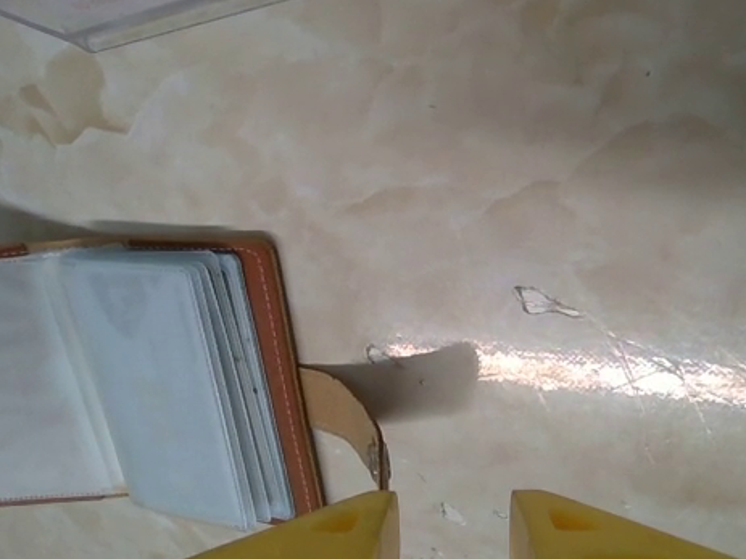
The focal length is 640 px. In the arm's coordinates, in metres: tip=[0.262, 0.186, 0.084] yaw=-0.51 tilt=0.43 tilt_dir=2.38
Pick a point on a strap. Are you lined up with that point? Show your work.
Strap: pixel (347, 427)
Where the gripper would land: (576, 327)
Offset right in the picture ≈ -0.067 m
Offset up in the picture ≈ -0.042 m
Picture right, in the arm's axes = (cos(yaw), sin(yaw)) = (cos(-0.51), sin(-0.51)) = (0.873, -0.488)
Picture up, in the arm's axes = (-sin(yaw), cos(yaw)) = (0.488, 0.873)
Move = offset right · picture right + offset up · picture up = -0.067 · (0.873, -0.488) + (-0.042) · (0.488, 0.873) = (-0.079, -0.004) m
Target = tip + move = (0.262, 0.186) + (-0.079, -0.004) = (0.183, 0.182) m
Distance to move = √((-0.079)² + (-0.004)²) = 0.079 m
Lined up (within 0.02 m)? 0.079 ≥ 0.02, so no
